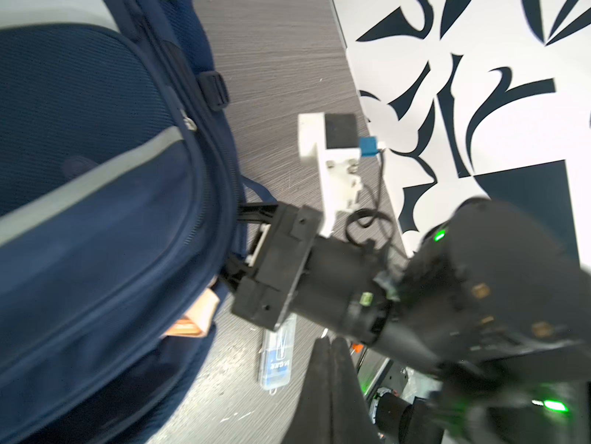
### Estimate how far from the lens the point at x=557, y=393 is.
11.3 centimeters

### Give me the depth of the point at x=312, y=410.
6.2 centimeters

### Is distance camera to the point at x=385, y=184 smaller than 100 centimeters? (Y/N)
Y

